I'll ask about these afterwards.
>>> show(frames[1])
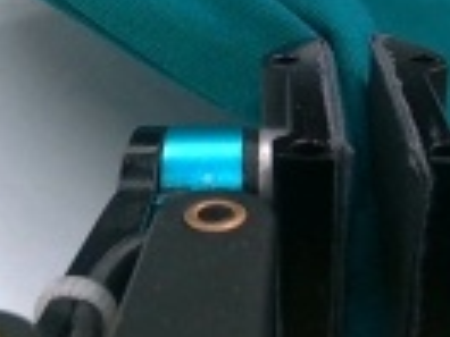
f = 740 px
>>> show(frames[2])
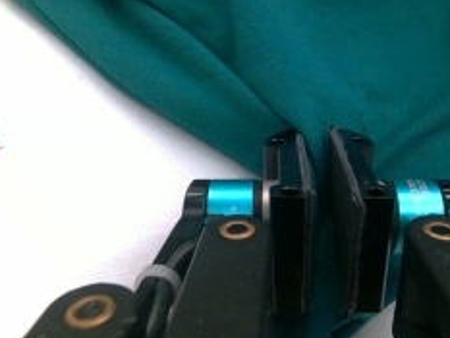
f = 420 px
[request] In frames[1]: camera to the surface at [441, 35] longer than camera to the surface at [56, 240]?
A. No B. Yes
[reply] B
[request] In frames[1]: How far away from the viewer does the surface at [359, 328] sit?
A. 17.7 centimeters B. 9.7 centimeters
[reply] B
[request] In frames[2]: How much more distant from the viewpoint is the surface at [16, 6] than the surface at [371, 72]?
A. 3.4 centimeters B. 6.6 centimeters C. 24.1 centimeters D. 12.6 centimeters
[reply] A
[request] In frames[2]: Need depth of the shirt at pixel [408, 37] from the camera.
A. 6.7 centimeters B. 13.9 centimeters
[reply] B
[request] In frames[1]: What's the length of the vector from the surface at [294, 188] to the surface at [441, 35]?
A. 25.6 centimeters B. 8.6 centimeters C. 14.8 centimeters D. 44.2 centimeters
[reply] C
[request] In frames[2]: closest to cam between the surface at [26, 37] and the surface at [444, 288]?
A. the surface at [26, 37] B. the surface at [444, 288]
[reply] B
